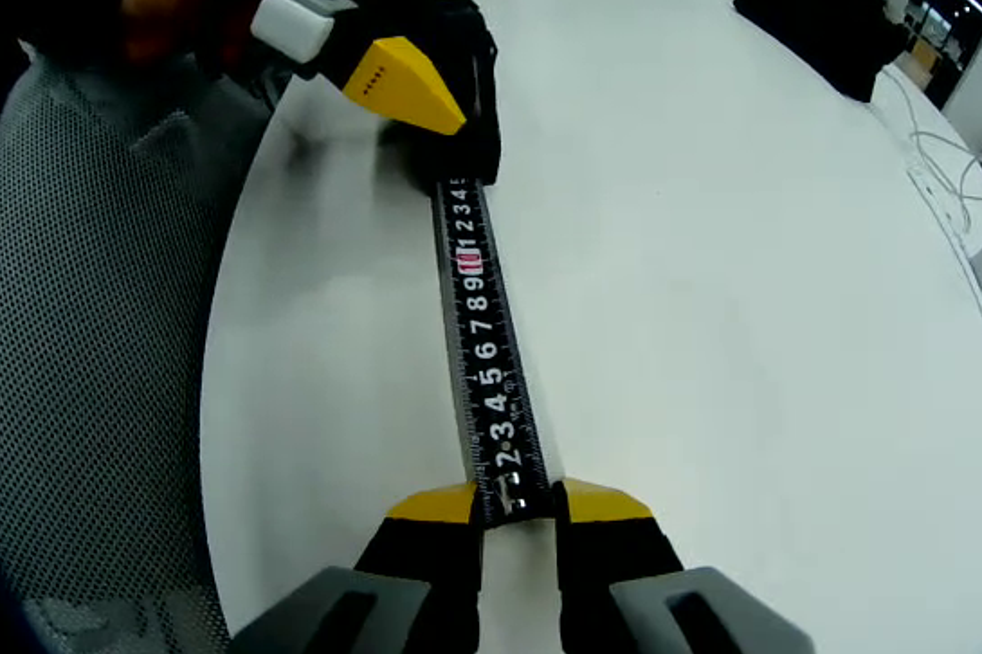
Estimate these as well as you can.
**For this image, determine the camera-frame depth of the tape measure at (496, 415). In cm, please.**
12.4

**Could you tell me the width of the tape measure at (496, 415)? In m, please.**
0.024

